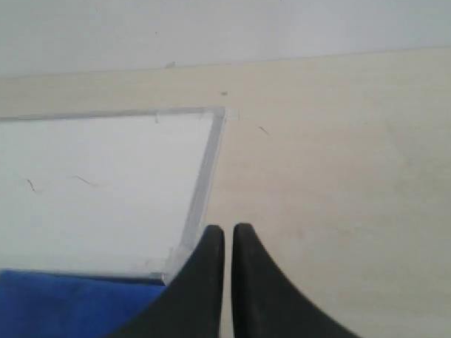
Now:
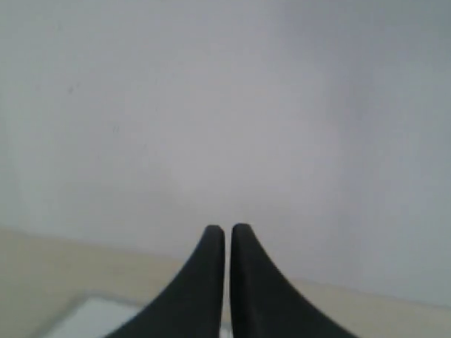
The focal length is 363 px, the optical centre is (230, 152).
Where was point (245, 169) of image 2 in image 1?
out of view
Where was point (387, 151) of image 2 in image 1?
out of view
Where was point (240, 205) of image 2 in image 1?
out of view
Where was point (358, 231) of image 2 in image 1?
out of view
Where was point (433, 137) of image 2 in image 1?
out of view
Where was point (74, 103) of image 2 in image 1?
out of view
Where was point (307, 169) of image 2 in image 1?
out of view
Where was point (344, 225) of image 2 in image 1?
out of view
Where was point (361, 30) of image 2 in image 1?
out of view
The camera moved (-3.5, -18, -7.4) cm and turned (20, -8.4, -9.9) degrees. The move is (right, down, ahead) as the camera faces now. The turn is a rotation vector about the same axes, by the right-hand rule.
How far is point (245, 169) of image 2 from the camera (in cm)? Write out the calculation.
In image 1: out of view, so can't triangulate
Depth by eye ≈ 71.0 cm
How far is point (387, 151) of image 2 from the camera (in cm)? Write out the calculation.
In image 1: out of view, so can't triangulate
Depth by eye ≈ 61.2 cm
